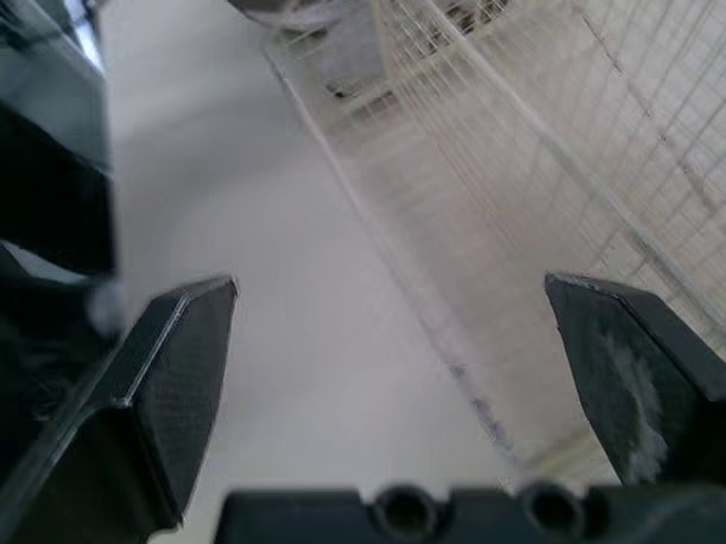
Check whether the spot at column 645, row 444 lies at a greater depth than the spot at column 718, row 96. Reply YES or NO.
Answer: NO.
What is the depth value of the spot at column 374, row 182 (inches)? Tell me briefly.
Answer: That's 12.4 in.
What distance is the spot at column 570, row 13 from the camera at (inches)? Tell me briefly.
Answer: Roughly 13.3 in.
